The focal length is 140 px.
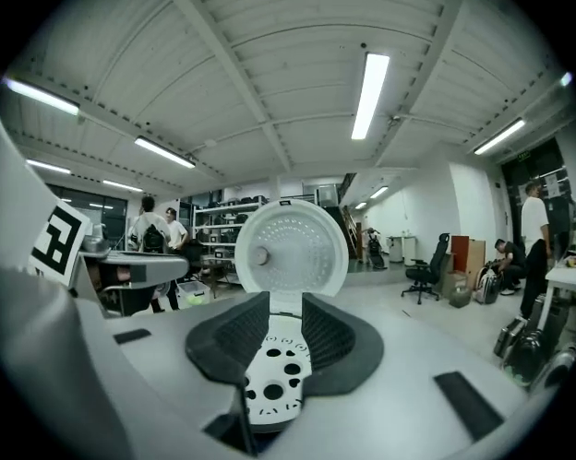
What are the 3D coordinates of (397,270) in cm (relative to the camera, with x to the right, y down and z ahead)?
(251.6, 94.9, 267.3)

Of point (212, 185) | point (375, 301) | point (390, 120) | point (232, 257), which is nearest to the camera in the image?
point (390, 120)

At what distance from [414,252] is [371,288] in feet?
5.047

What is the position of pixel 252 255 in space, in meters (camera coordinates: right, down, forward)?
(-0.089, 0.065, 0.339)

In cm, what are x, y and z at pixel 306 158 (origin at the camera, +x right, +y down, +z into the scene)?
(40.0, -159.5, 286.1)

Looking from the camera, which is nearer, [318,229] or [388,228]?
[318,229]

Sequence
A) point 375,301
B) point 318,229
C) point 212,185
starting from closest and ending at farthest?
point 318,229 < point 375,301 < point 212,185

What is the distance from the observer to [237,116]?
5.310ft

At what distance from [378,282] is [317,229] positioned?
3331 millimetres

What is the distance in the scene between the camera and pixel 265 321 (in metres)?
0.099

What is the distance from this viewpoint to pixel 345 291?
98.15 inches

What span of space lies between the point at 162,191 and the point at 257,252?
17.595ft

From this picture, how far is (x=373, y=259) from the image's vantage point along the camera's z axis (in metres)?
3.244

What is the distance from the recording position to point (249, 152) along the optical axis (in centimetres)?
257.7

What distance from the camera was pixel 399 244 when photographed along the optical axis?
3.244m

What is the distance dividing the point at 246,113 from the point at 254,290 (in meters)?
2.269

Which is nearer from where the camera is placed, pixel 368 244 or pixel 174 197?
pixel 368 244

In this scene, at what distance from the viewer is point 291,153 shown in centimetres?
267.6

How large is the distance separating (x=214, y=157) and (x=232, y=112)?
4.365 feet

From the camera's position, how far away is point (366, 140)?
2119mm

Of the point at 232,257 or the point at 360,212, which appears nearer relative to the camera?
the point at 232,257

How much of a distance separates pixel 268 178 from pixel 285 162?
0.716 meters

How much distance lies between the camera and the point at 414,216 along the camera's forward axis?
111.54 inches
